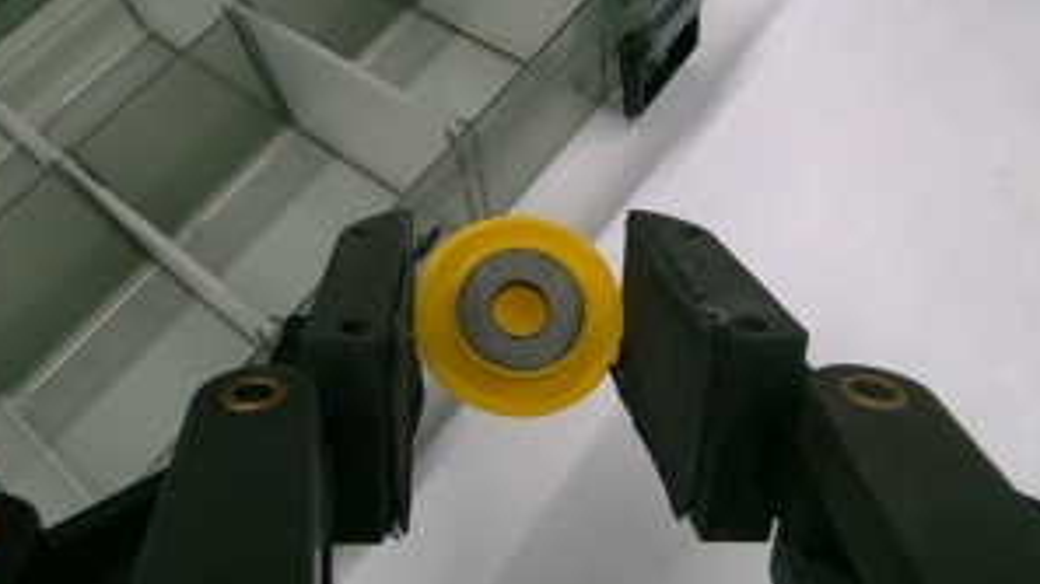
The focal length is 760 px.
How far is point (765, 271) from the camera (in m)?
0.161
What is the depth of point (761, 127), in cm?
17.8
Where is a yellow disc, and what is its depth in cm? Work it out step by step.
Location: (537, 389)
Endpoints: (520, 218), (520, 414)
Apparent span = 414 - 218 = 196 px
True span ~ 2.5 cm
Distance = focal length * true span / apparent span = 760 * 2.5 / 196 = 9.7 cm
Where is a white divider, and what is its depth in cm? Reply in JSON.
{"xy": [358, 113], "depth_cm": 16.0}
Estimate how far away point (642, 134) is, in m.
0.181
